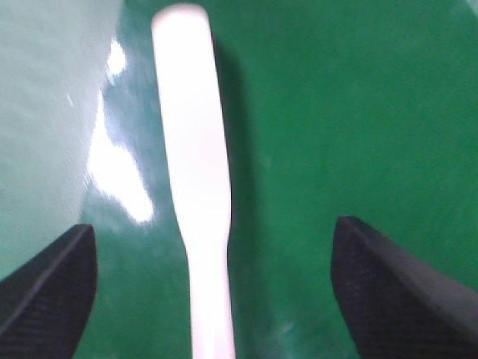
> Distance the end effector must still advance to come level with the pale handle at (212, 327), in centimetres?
8.3 centimetres
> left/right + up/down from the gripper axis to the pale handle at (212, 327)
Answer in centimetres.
right 0.1 centimetres / down 11.2 centimetres
